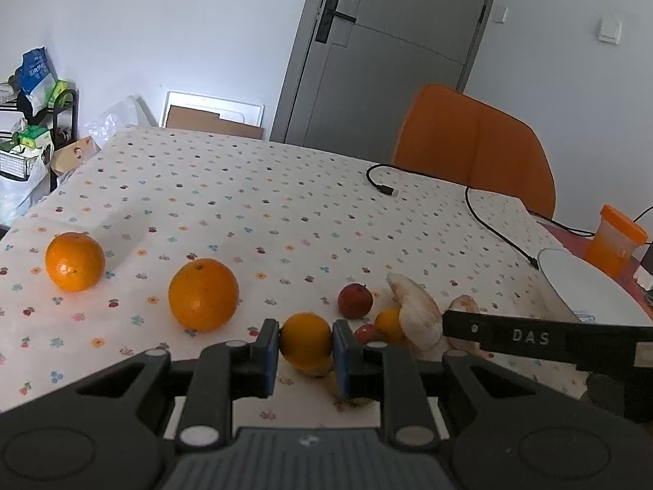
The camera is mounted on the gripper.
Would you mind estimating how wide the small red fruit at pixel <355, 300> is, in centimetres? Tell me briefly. That'd be about 2.5 cm.
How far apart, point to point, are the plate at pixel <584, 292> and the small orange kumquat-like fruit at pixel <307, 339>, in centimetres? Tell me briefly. roughly 41.8 cm
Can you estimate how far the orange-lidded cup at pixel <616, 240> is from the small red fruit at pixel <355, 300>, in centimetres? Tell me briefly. About 50.8 cm apart.
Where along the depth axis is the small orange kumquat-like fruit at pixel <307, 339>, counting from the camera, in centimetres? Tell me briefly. Roughly 13.7 cm.
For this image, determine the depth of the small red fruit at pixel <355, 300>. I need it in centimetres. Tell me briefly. About 24.7 cm from the camera.
